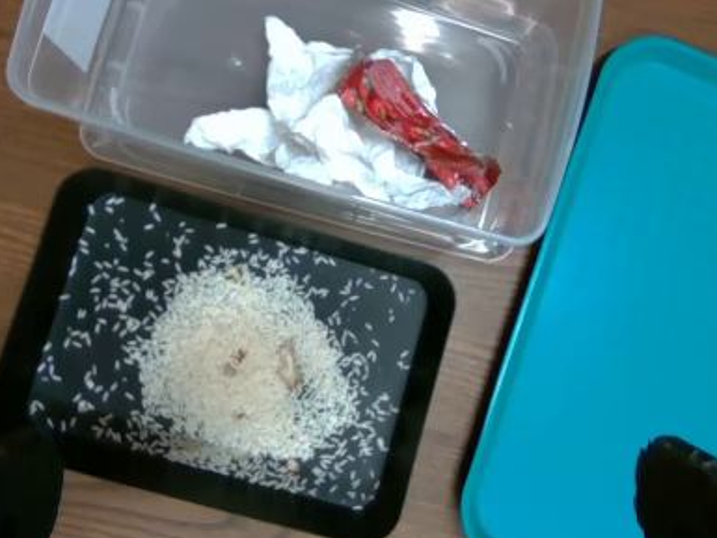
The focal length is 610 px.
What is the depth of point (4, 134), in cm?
42.6
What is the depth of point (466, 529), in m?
0.417
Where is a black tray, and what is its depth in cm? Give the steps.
Location: (95, 457)
Edges: (21, 300), (423, 417)
Size in the image = √((423 − 21)² + (417 − 300)²) = 419 px
Physical size ≈ 28.7 cm
Depth = focal length × physical size ÷ size in the image = 610 × 28.7 ÷ 419 = 41.8 cm
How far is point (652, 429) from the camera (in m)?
0.447
